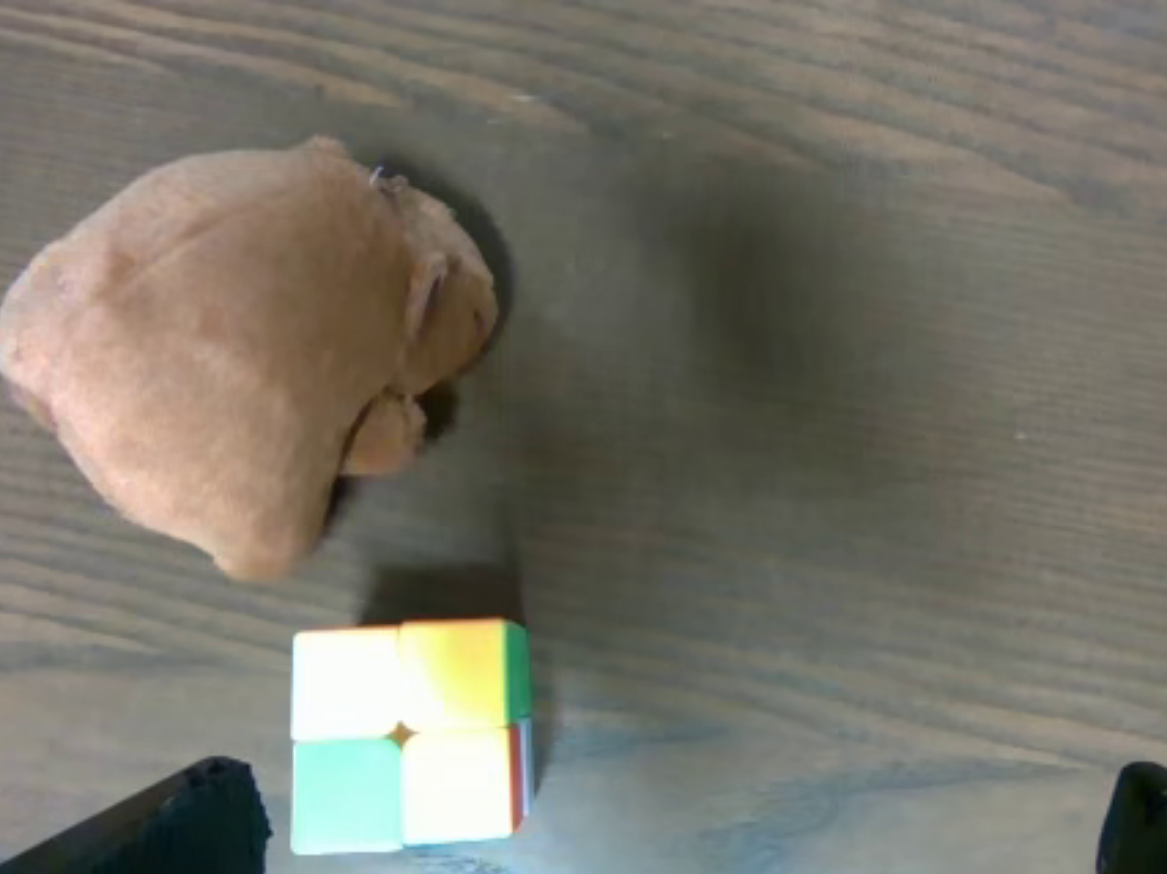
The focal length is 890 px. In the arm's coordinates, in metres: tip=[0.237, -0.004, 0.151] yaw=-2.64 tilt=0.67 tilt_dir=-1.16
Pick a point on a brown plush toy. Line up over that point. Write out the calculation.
Brown plush toy: at (234, 327)
Where the gripper would land: (626, 735)
Error right in the picture: about -0.086 m
Error up in the picture: about 0.086 m
Picture right, in the arm's axes = (cos(yaw), sin(yaw)) = (cos(-2.64), sin(-2.64)) = (-0.877, -0.481)
Picture up, in the arm's axes = (-sin(yaw), cos(yaw)) = (0.481, -0.877)
Move = error right * picture right + error up * picture up = -0.086 * (-0.877, -0.481) + 0.086 * (0.481, -0.877) = (0.117, -0.034) m
Target = tip + move = (0.237, -0.004) + (0.117, -0.034) = (0.354, -0.038) m
Length of the move = sqrt(0.117^2 + (-0.034)^2) = 0.122 m
Already lined up (within 0.02 m)? 0.122 >= 0.02, so no
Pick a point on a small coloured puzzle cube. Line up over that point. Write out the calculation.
Small coloured puzzle cube: at (409, 694)
Where the gripper would land: (626, 735)
Error right in the picture: about -0.051 m
Error up in the picture: about 0.012 m
Picture right, in the arm's axes = (cos(yaw), sin(yaw)) = (cos(-2.64), sin(-2.64)) = (-0.877, -0.481)
Picture up, in the arm's axes = (-sin(yaw), cos(yaw)) = (0.481, -0.877)
Move = error right * picture right + error up * picture up = -0.051 * (-0.877, -0.481) + 0.012 * (0.481, -0.877) = (0.050, 0.014) m
Target = tip + move = (0.237, -0.004) + (0.050, 0.014) = (0.287, 0.010) m
Length of the move = sqrt(0.050^2 + 0.014^2) = 0.052 m
Already lined up (within 0.02 m)? 0.052 >= 0.02, so no
